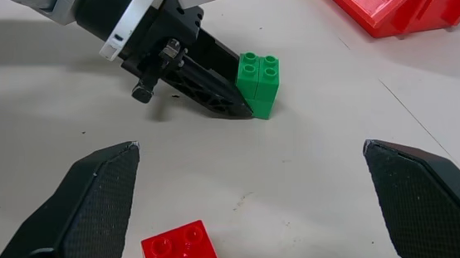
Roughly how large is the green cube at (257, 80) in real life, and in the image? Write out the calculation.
Physical size ≈ 4.4 cm
Edges: (252, 116), (261, 57)
Apparent size = √((261 - 252)² + (116 - 57)²) = 60 px
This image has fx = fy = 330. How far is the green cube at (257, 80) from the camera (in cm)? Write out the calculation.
Distance from the camera = focal length · physical size / apparent size = 330 · 4.4 / 60 = 24.2 cm
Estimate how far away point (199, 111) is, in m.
0.248
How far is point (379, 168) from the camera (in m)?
0.093
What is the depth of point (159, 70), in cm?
21.0
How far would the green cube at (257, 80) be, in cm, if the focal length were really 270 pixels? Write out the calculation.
Distance from the camera = focal length · physical size / apparent size = 270 · 4.4 / 60 = 19.8 cm
